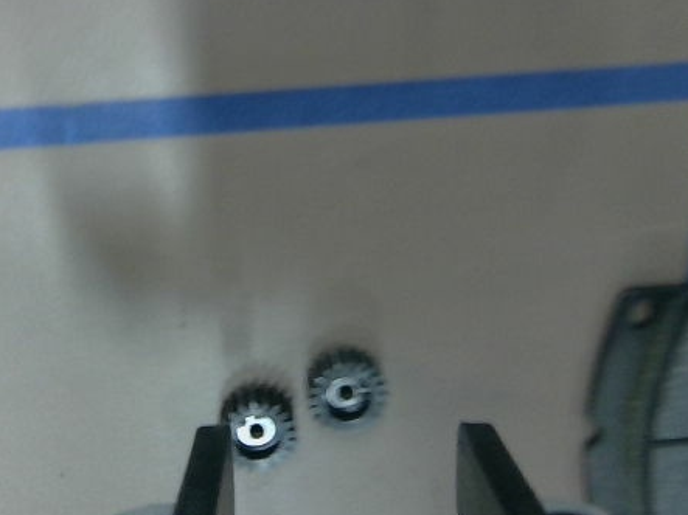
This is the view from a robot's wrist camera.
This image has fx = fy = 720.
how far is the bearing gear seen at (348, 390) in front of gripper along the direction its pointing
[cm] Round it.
Approximately 6 cm.
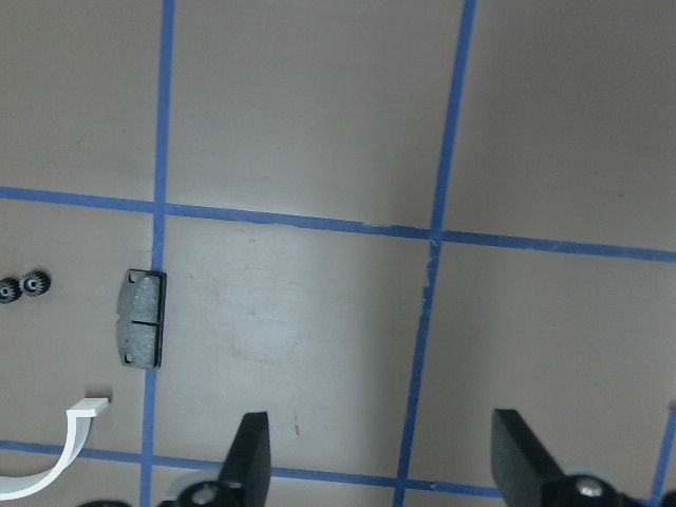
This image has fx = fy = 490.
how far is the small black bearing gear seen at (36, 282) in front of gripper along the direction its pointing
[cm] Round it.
Approximately 27 cm.
